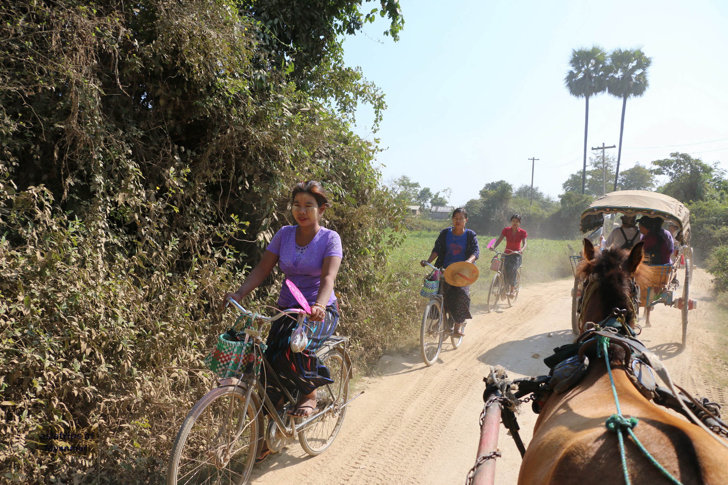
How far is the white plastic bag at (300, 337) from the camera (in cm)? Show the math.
Endpoints: (299, 325), (299, 352)
Actual size ≈ 18.5 cm
Size in pixels = 352 - 325 = 27 px
Focal length ≈ 410 px
Depth = focal length × actual size / size in pixels = 410 × 18.5 / 27 = 280.9 cm
